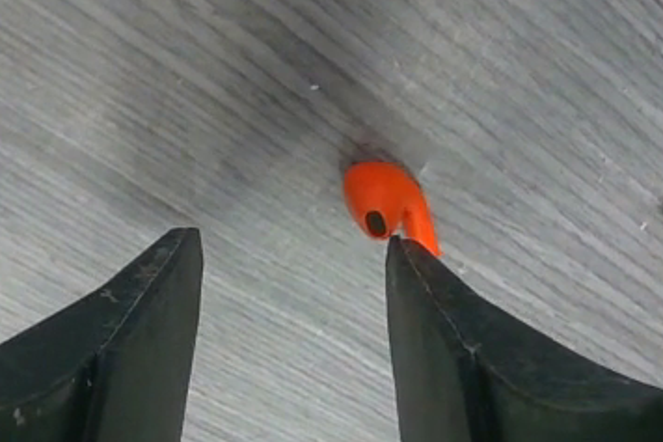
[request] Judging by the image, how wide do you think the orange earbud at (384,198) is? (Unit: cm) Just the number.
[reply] 1.9
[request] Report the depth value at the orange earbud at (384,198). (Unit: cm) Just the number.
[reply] 14.8
